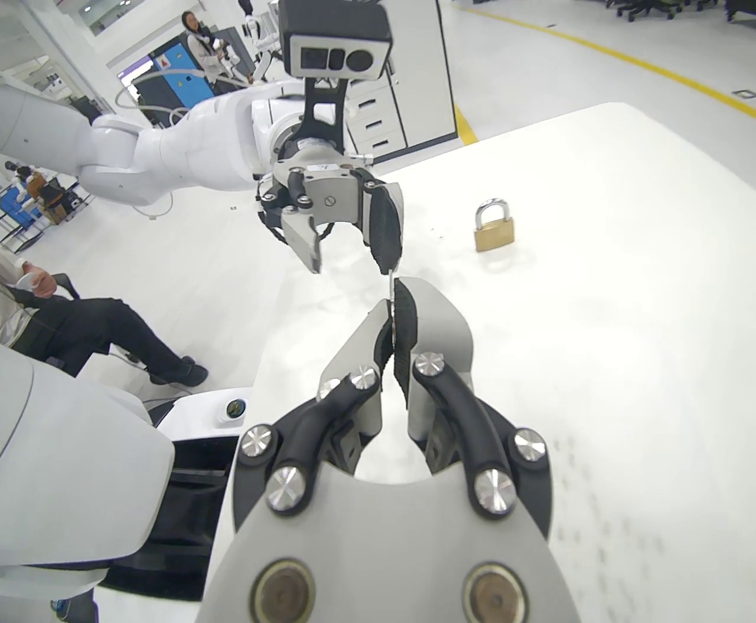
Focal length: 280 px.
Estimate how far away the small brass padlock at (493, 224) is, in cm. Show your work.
Real size: about 4.1 cm
Edges: (476, 226), (513, 222)
Size in the image = sqrt((513 - 476)^2 + (226 - 222)^2) = 37 px
Depth = focal length * real size / size in the image = 280 * 4.1 / 37 = 31.0 cm
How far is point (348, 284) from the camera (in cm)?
38.9
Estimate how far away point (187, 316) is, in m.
1.828
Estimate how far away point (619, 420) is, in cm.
18.9
